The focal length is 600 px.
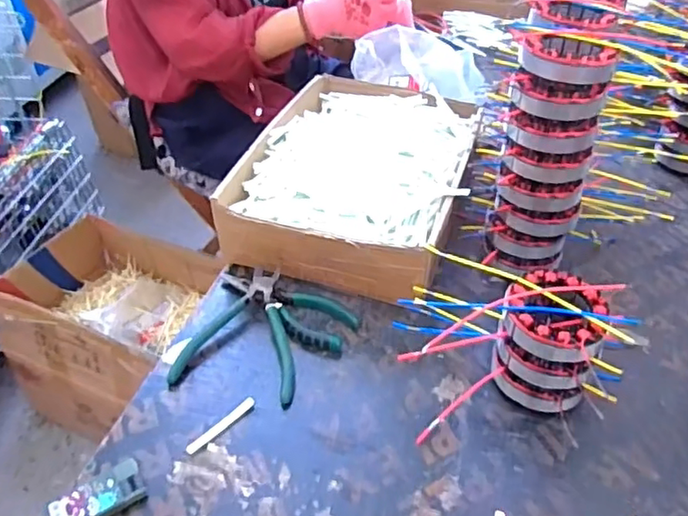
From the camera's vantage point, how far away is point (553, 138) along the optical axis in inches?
21.67

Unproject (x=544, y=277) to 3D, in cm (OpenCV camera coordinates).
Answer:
(18.2, 1.6, 54.4)

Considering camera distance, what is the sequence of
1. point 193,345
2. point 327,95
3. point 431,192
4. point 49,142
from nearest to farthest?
point 193,345 < point 431,192 < point 327,95 < point 49,142

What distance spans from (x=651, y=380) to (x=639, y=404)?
1.33 inches

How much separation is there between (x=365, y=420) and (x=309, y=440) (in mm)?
52

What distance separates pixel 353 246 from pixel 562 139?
22.3 cm

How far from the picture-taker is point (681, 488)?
19.64 inches

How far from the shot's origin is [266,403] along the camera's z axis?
1.845ft

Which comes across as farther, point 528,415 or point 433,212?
point 433,212

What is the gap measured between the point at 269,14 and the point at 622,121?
0.53 metres

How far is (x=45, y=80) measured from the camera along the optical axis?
1.93 meters

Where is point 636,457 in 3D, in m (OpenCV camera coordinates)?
(0.248, 0.166, 0.518)

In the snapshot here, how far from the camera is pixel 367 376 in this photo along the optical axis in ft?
1.93

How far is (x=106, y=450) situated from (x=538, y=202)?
1.493 feet

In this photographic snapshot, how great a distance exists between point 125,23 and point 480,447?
87.6 cm

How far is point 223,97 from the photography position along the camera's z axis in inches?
40.92

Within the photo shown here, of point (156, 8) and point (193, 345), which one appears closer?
point (193, 345)

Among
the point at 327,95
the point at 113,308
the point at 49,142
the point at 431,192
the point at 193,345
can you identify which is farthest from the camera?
the point at 49,142

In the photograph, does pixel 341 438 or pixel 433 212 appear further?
pixel 433 212

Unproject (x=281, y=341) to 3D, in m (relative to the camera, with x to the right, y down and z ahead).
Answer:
(-0.059, 0.079, 0.600)

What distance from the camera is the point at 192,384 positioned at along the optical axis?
581 millimetres

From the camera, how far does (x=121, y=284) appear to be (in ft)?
3.87

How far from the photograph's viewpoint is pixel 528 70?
54.0 cm
